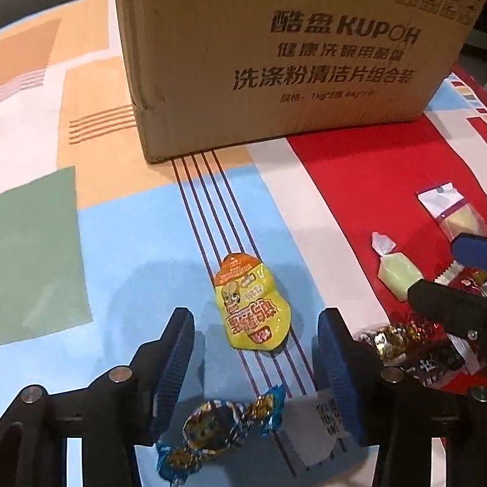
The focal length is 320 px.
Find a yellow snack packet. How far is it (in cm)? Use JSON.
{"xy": [255, 313], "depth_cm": 13.0}
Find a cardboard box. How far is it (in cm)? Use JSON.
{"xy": [266, 18], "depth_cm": 11.9}
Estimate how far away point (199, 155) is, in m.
0.19
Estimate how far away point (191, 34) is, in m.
0.12
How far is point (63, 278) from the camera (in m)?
0.14
